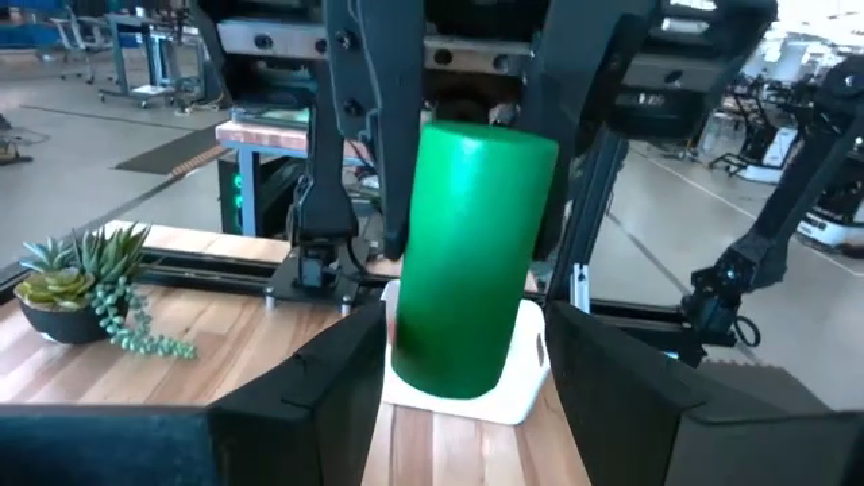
### Fingertips to the green cylinder block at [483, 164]: how far (centimetres)? Number only.
4.2

